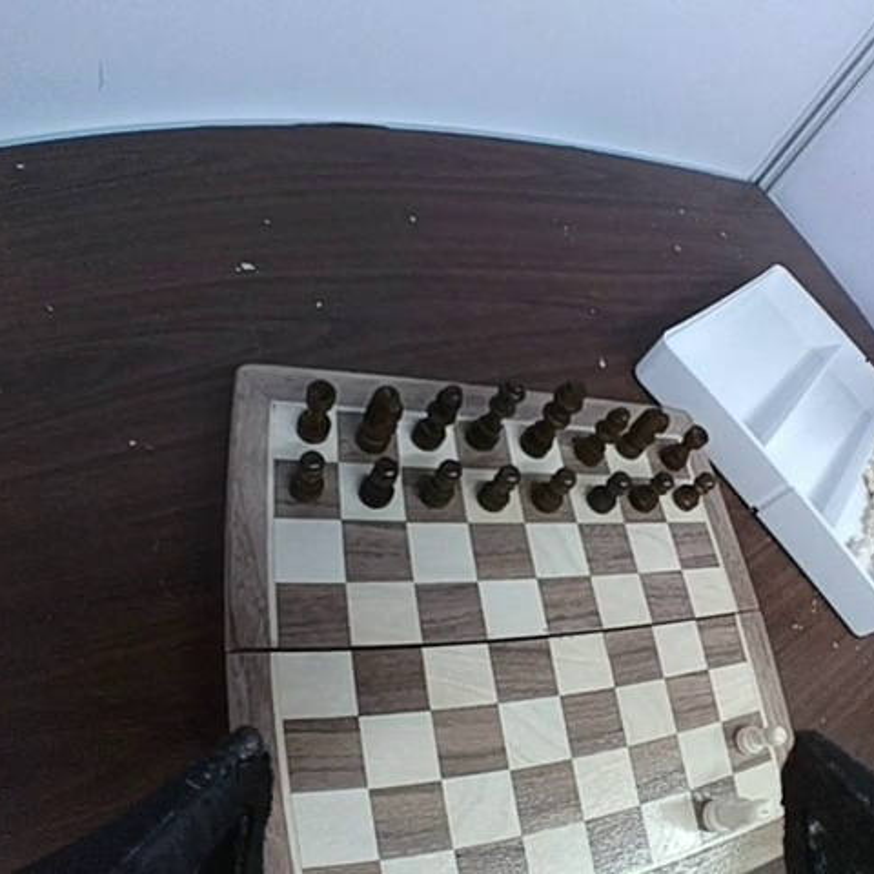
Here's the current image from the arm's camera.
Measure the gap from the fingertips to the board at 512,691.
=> Looks like 171 mm.
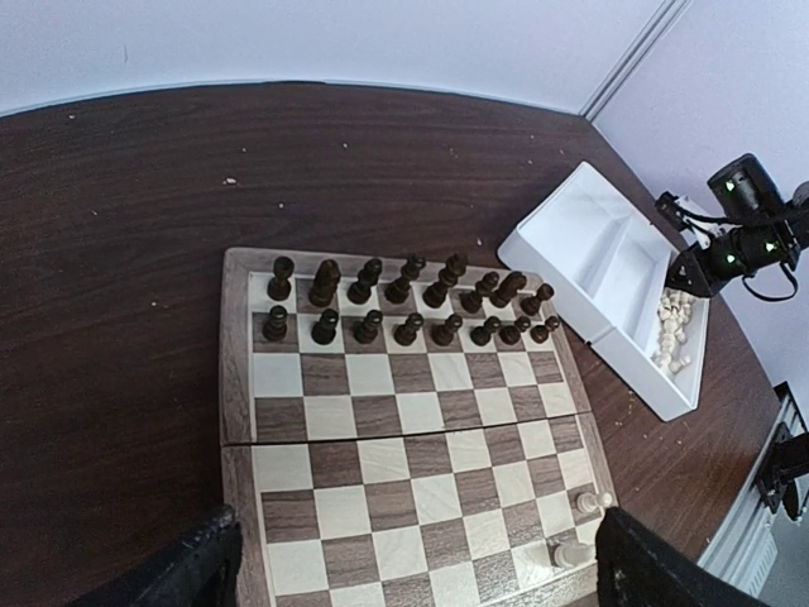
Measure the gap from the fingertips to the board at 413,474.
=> Looks like 168 mm.
